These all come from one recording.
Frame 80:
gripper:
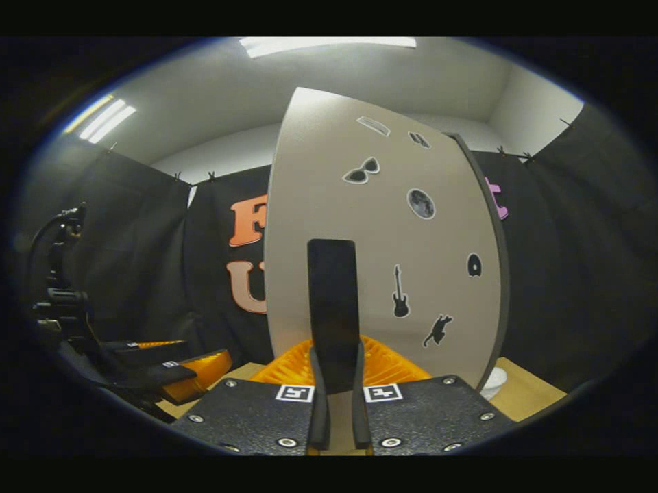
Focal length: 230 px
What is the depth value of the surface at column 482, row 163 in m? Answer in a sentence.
The camera is 0.265m from the surface at column 482, row 163.

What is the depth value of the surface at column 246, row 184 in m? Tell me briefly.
About 0.372m.

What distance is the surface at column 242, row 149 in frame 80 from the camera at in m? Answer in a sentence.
It's about 0.638m away.

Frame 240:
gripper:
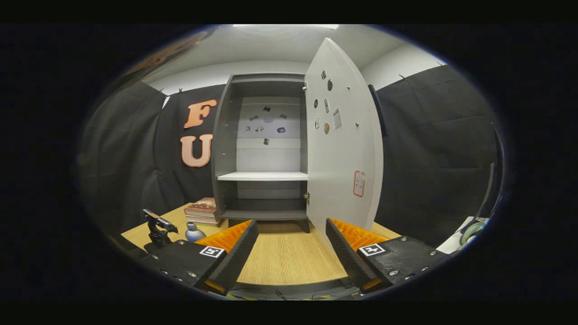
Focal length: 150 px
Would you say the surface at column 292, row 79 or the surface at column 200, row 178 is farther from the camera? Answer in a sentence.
The surface at column 200, row 178 is the farther one.

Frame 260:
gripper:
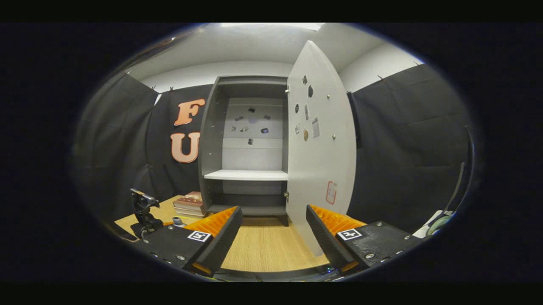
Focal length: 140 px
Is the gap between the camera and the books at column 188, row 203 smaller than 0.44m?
yes

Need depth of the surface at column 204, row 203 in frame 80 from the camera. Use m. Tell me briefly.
About 0.376m.

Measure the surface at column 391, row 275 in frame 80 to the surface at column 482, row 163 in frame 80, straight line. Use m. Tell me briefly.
Close to 0.299m.

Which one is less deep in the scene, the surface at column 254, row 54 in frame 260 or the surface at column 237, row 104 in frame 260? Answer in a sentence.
The closer one is the surface at column 237, row 104 in frame 260.

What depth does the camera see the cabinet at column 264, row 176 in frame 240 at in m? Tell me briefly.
Maybe 0.202m.

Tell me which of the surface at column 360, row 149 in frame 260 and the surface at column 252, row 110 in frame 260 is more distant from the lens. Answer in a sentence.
The surface at column 360, row 149 in frame 260, it's more distant.

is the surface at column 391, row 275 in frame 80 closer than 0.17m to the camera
yes

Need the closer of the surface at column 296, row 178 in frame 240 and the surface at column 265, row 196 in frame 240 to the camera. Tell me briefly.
The surface at column 296, row 178 in frame 240.

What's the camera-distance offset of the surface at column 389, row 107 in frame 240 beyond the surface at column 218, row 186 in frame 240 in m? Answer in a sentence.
The surface at column 389, row 107 in frame 240 sits 0.098m further back.

